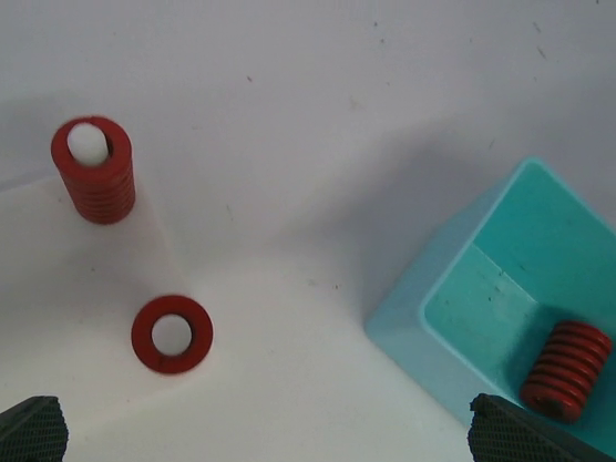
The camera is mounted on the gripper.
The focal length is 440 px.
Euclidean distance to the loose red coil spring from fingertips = 8.6 inches
